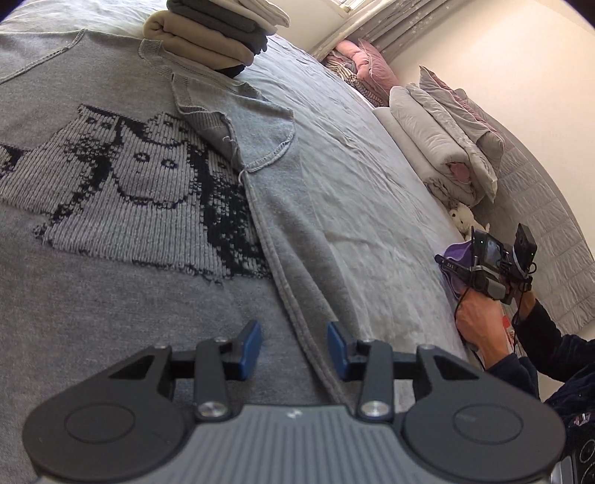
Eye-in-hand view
**The spot at pixel (170, 286) vs the spot at pixel (449, 125): is the first one nearer the camera? Yes or no?**
yes

**How far off is the spot at pixel (354, 373) from whoever took this picture? Give it in metres.**
0.094 m

**Give the depth of the spot at pixel (384, 355) relative to the camera. Give it in metres.**
0.087 m

